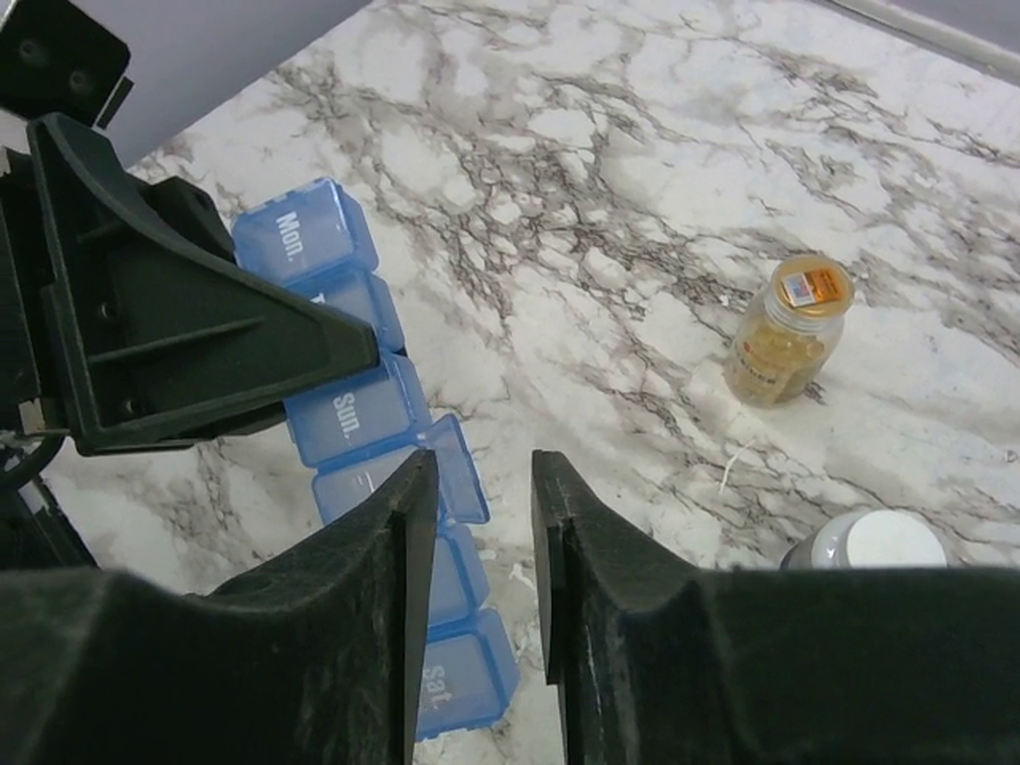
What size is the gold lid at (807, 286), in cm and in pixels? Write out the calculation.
True span ≈ 3.8 cm
Opposite edges: (772, 286), (853, 286)
Apparent span = 853 - 772 = 81 px
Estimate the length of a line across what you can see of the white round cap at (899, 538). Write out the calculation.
True span ≈ 3.7 cm
Opposite edges: (845, 538), (937, 538)
Apparent span = 937 - 845 = 92 px
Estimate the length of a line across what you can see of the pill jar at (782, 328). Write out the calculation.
True span ≈ 4.6 cm
Opposite edges: (747, 311), (830, 352)
Apparent span = √((830 - 747)² + (352 - 311)²) = 93 px
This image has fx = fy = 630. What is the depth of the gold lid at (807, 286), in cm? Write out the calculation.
Depth = focal length × true span / apparent span = 630 × 3.8 / 81 = 29.6 cm
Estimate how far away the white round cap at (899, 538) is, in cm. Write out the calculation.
Depth = focal length × true span / apparent span = 630 × 3.7 / 92 = 25.3 cm
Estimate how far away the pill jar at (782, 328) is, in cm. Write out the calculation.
Depth = focal length × true span / apparent span = 630 × 4.6 / 93 = 31.2 cm
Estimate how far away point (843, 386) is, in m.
0.382
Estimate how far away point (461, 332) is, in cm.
42.7
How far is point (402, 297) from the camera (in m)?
0.445
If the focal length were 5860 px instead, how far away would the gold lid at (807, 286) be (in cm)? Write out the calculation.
Depth = focal length × true span / apparent span = 5860 × 3.8 / 81 = 274.9 cm
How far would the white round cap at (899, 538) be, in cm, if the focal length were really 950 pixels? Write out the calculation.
Depth = focal length × true span / apparent span = 950 × 3.7 / 92 = 38.2 cm
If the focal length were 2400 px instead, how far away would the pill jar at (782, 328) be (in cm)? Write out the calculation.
Depth = focal length × true span / apparent span = 2400 × 4.6 / 93 = 118.7 cm
